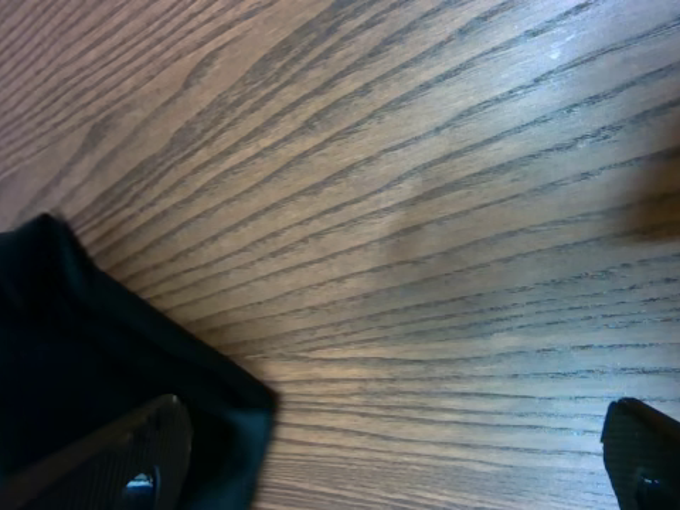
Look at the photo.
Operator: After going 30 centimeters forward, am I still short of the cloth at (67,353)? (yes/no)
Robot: No
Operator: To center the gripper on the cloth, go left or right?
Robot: left
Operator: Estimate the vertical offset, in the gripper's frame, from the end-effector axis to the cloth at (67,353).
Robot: Down: 7.0 centimeters
